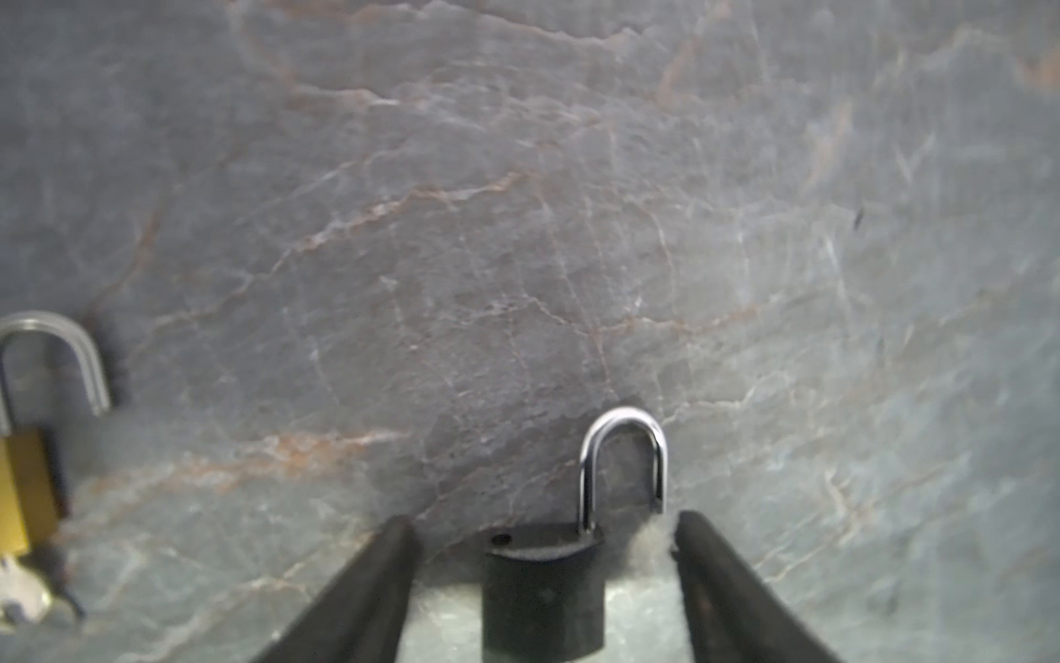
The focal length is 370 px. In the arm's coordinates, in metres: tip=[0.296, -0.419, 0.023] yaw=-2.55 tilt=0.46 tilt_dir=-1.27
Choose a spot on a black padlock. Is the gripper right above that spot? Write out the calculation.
Black padlock: pixel (541, 586)
Where the gripper would land: (533, 542)
Error right in the image: about 0.001 m
Error up in the image: about -0.006 m
Image right, in the arm's axes = (cos(yaw), sin(yaw)) = (cos(-2.55), sin(-2.55)) = (-0.830, -0.558)
Image up, in the arm's axes = (-sin(yaw), cos(yaw)) = (0.558, -0.830)
Move = error right * image right + error up * image up = 0.001 * (-0.830, -0.558) + (-0.006) * (0.558, -0.830) = (-0.004, 0.004) m
Target = tip + move = (0.296, -0.419) + (-0.004, 0.004) = (0.292, -0.415) m
Distance to move = sqrt((-0.004)^2 + 0.004^2) = 0.006 m
Lined up (within 0.02 m)? 0.006 < 0.02, so yes
